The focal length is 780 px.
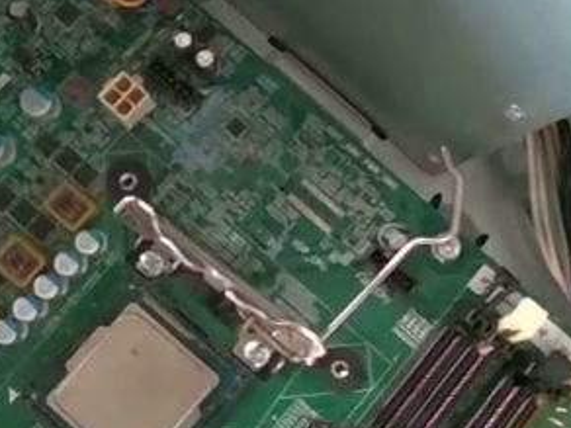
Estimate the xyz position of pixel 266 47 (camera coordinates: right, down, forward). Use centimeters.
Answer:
(-0.5, -4.9, 22.3)

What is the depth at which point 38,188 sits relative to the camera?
208mm

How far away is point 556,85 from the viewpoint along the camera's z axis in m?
0.13

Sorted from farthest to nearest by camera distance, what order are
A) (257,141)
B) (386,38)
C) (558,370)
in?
(257,141)
(558,370)
(386,38)

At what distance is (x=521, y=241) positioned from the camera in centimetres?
22.8

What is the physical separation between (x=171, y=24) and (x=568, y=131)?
0.11m

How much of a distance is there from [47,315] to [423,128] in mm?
109

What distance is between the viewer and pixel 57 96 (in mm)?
210

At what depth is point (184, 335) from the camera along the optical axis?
20.4cm

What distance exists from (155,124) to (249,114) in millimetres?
26

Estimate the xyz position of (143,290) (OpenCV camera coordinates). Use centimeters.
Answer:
(-3.7, 2.0, 20.5)

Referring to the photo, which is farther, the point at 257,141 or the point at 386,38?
the point at 257,141

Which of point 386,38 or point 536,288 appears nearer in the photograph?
point 386,38

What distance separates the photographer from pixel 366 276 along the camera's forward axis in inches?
8.42

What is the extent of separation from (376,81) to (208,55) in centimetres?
4.6

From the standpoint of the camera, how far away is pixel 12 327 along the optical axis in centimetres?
19.8

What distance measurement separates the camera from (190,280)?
208 millimetres

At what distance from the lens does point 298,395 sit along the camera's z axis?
0.689 feet

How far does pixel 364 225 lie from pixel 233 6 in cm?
7.5

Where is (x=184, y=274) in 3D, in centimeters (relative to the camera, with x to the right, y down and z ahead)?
(-2.7, 1.6, 20.8)

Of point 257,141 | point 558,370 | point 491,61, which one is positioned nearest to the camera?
point 491,61

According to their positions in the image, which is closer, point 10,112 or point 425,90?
point 425,90

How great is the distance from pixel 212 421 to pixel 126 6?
11.4 centimetres
